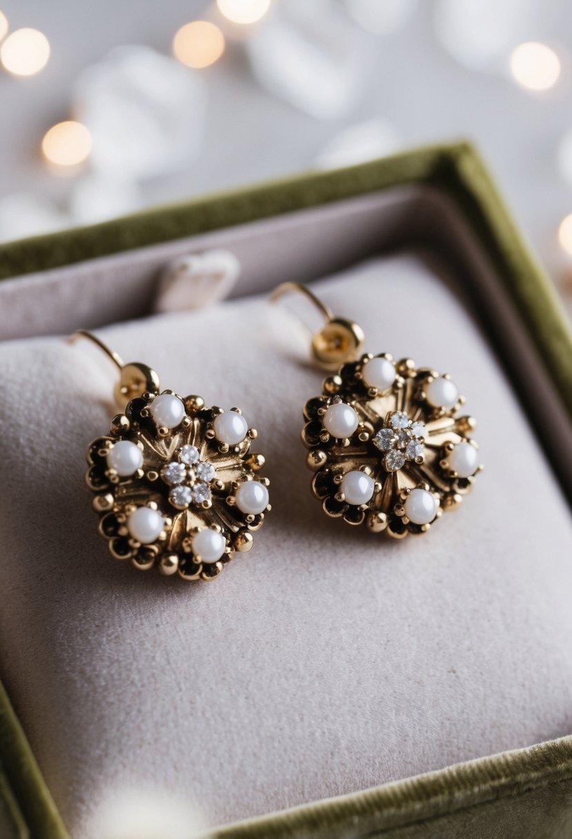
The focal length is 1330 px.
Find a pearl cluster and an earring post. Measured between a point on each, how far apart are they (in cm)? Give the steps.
Pearl cluster: at (177, 484), depth ≈ 11.5 cm
Earring post: at (98, 344), depth ≈ 12.4 cm
Gap across the image ≈ 1.5 cm
Depth gap = 12.4 - 11.5 = 0.9 cm
Distance = sqrt(gap across the image^2 + depth gap^2) = sqrt(1.5^2 + 0.9^2) = 1.7 cm
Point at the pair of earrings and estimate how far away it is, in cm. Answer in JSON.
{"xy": [220, 481], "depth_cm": 11.7}
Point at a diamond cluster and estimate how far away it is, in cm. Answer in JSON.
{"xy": [189, 478], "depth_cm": 11.6}
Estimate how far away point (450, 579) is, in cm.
12.4
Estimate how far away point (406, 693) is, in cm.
11.8
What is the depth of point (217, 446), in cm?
11.8
